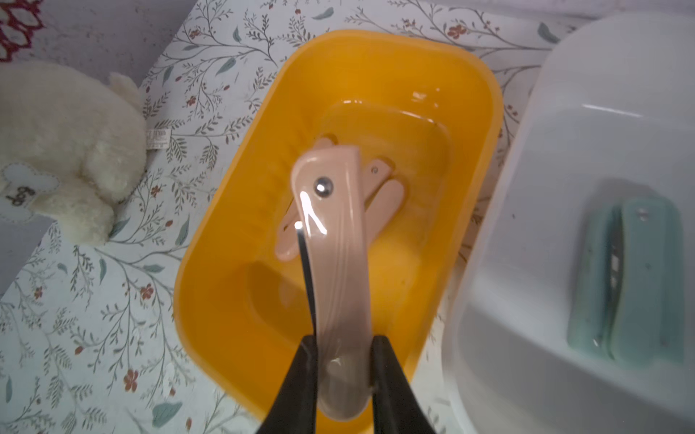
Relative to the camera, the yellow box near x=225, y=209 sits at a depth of 187 millimetres.
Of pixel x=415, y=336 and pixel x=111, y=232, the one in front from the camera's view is pixel x=415, y=336.
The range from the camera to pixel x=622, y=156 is 178 millimetres.
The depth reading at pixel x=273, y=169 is 215 millimetres.
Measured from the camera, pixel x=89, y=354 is 255 millimetres away.
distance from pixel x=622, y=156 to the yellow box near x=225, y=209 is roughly 298 millimetres
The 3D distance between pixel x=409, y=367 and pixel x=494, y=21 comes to 295 millimetres.
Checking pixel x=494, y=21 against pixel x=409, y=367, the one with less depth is pixel x=409, y=367.
